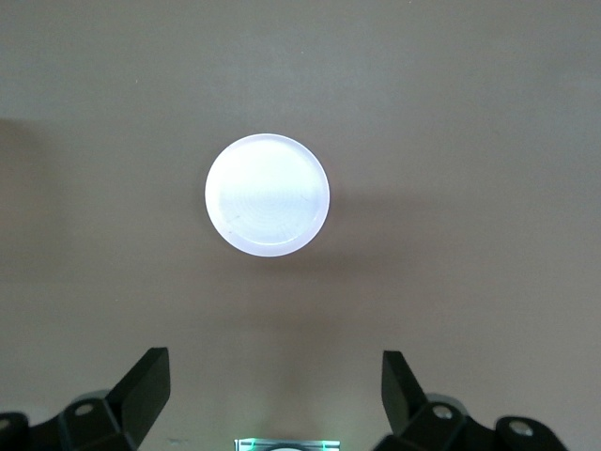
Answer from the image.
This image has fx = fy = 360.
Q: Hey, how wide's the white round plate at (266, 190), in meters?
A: I'd estimate 0.185 m.
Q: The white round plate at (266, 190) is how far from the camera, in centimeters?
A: It's roughly 55.4 cm from the lens.
